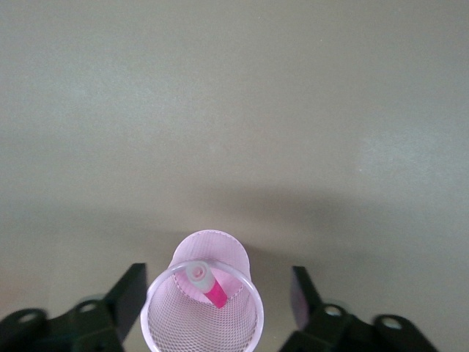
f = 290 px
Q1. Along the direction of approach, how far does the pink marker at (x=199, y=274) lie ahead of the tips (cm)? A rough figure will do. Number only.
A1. 4

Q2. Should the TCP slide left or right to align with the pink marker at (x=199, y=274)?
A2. left

